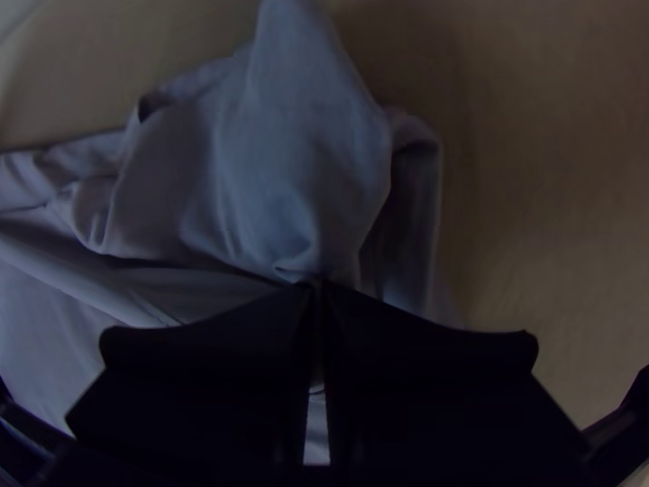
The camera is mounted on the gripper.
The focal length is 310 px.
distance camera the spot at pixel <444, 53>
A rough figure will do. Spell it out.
Five inches.
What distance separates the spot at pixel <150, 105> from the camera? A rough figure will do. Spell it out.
Five inches.
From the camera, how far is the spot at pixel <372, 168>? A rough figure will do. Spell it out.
Four inches.
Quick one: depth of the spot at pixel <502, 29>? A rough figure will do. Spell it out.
Five inches.
